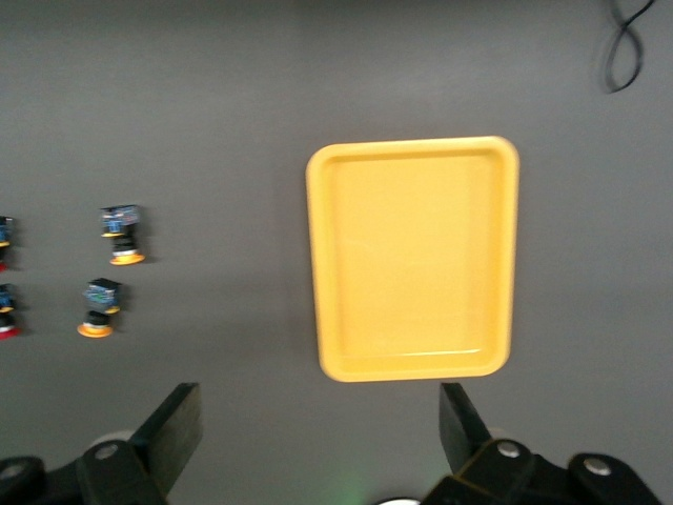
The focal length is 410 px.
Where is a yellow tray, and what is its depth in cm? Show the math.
Position in the image: (412, 216)
Edges: (411, 141), (422, 378)
Size in the image = √((422 - 411)² + (378 - 141)²) = 237 px
Physical size ≈ 33.3 cm
Distance = focal length × physical size / size in the image = 410 × 33.3 / 237 = 57.6 cm
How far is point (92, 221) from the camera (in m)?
0.570
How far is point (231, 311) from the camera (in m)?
0.599
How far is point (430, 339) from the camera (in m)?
0.601
